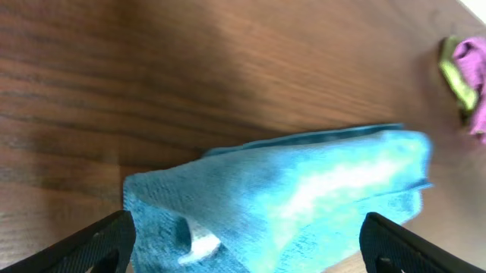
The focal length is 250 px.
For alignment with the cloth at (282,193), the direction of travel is right.
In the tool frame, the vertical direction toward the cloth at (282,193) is down.
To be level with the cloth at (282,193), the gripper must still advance 51 mm.
